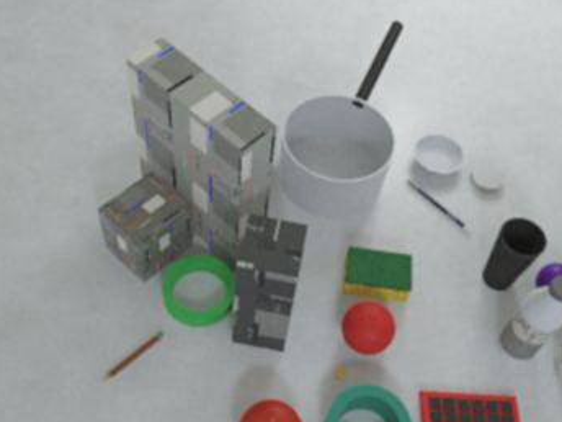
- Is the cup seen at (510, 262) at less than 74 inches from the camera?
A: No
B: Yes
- B
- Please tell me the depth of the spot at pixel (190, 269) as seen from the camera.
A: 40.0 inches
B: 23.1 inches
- A
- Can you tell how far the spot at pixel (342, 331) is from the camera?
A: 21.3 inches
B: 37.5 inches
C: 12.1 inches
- B
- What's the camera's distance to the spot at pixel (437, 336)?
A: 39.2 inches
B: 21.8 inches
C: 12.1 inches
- A
